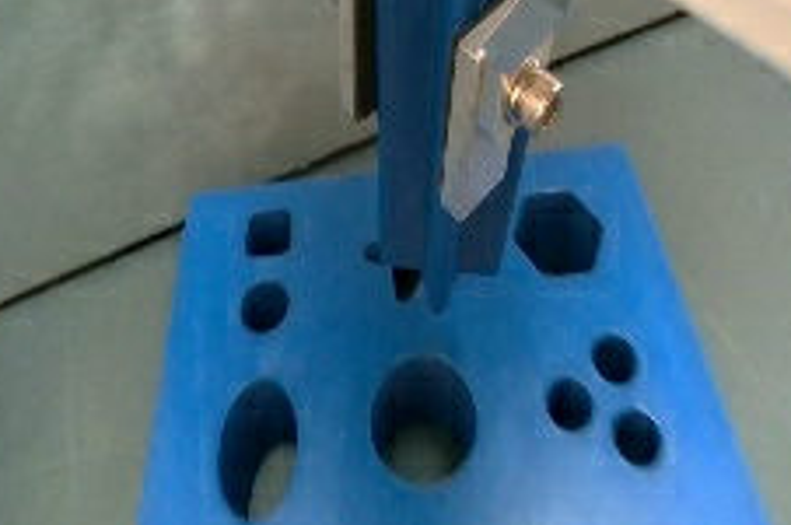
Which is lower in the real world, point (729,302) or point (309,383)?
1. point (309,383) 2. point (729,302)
2
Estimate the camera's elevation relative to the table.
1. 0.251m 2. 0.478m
1
